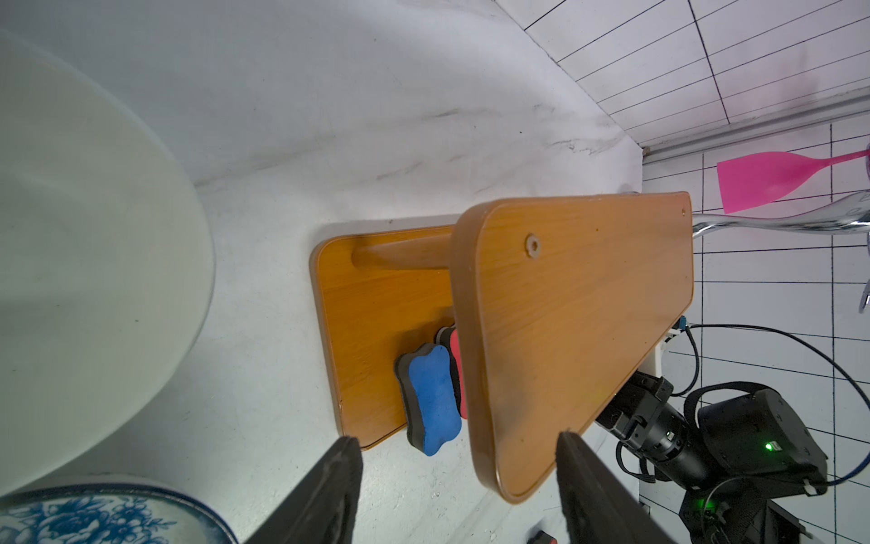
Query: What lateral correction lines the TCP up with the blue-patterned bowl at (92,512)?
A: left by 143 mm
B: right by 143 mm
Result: A: left by 143 mm
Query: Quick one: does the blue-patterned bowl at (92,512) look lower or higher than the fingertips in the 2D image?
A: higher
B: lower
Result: B: lower
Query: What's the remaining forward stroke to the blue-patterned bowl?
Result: 6 mm
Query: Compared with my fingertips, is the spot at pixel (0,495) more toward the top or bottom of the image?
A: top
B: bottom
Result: B: bottom
